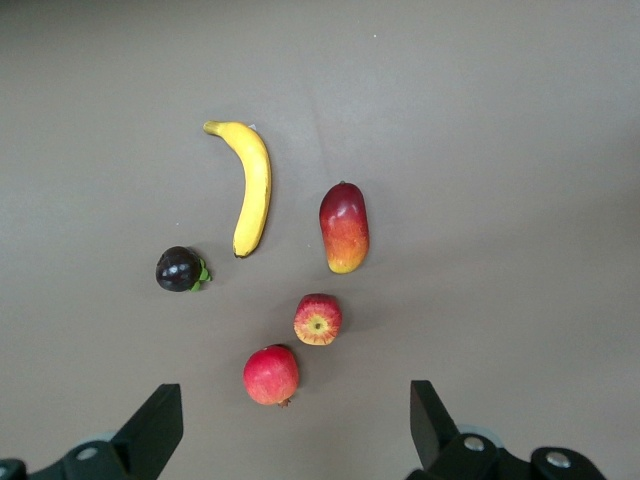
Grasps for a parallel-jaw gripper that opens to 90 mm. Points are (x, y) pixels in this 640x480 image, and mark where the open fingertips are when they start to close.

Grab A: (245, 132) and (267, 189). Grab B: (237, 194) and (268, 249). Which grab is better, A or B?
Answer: B

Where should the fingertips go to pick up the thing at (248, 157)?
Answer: [[241, 186], [280, 177]]

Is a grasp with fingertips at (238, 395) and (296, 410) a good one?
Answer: No

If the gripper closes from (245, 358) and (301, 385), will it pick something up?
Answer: Yes

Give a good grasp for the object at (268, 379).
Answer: [[241, 364], [302, 383]]

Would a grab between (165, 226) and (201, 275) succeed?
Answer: No

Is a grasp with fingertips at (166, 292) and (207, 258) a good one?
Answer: Yes

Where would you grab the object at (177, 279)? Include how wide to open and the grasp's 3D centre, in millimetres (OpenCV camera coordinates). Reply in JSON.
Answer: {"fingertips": [[165, 242], [197, 295]], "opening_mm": 85, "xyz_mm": [-200, 35, 546]}

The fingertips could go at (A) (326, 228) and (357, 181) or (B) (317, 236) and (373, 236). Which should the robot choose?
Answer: B

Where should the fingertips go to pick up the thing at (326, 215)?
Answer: [[314, 232], [374, 222]]

